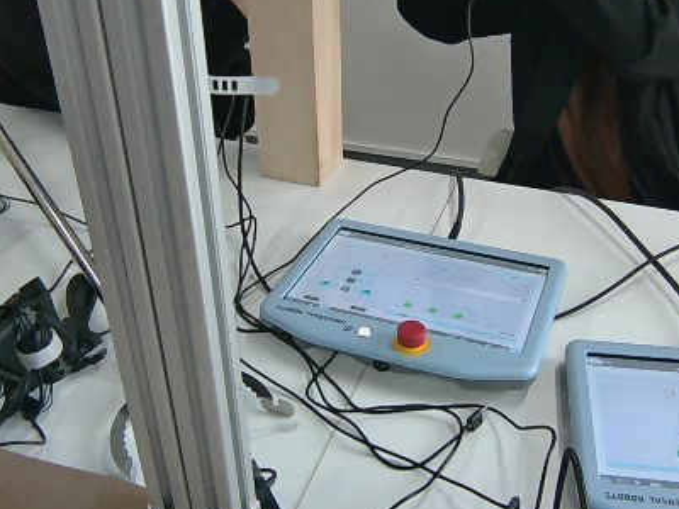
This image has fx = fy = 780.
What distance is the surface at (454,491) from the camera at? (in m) 0.683 meters
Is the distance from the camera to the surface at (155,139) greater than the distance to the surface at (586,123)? Nope
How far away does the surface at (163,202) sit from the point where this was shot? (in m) 0.377 meters
